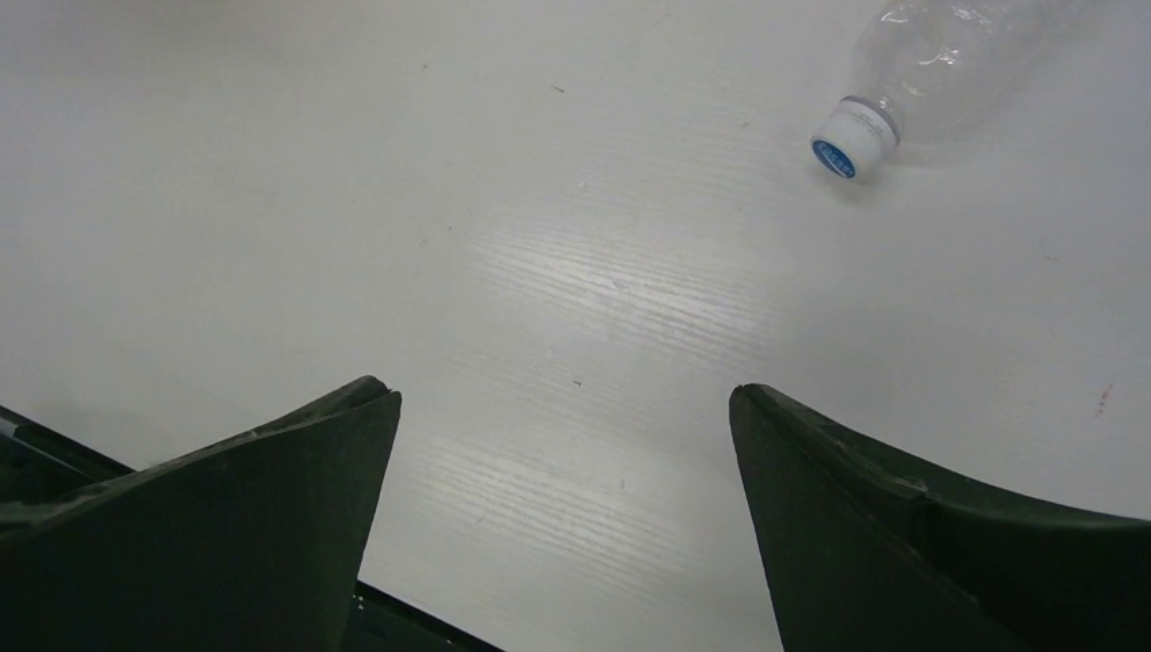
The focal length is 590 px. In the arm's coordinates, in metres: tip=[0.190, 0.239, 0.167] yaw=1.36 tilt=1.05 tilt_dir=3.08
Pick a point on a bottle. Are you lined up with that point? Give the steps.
Bottle: pixel (945, 50)
Spot straight below the gripper: (640, 406)
Offset right in the picture ≈ 0.138 m
Offset up in the picture ≈ 0.148 m
Picture right, in the arm's axes = (cos(yaw), sin(yaw)) = (cos(1.36), sin(1.36)) = (0.209, 0.978)
Picture up, in the arm's axes = (-sin(yaw), cos(yaw)) = (-0.978, 0.209)
Move = offset right × picture right + offset up × picture up = 0.138 × (0.209, 0.978) + 0.148 × (-0.978, 0.209) = (-0.116, 0.166) m
Target = tip + move = (0.190, 0.239) + (-0.116, 0.166) = (0.074, 0.405) m
Length of the move = √((-0.116)² + 0.166²) = 0.203 m
Lined up (within 0.02 m)? 0.203 ≥ 0.02, so no
